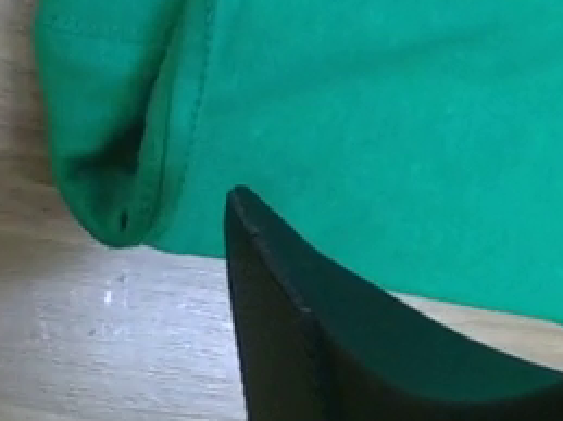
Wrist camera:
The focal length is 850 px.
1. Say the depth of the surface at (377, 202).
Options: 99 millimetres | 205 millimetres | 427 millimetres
205 millimetres
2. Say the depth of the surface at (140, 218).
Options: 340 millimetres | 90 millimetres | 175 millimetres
175 millimetres
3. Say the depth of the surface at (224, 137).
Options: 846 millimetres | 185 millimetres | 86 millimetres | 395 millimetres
185 millimetres
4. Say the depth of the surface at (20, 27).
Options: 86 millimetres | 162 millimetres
162 millimetres
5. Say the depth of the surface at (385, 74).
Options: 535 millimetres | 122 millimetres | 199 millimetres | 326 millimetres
199 millimetres
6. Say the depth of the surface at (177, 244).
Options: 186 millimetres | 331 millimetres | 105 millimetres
186 millimetres
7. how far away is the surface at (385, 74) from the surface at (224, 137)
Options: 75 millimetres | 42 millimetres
42 millimetres
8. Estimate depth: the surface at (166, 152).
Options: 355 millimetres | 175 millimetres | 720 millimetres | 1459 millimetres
175 millimetres
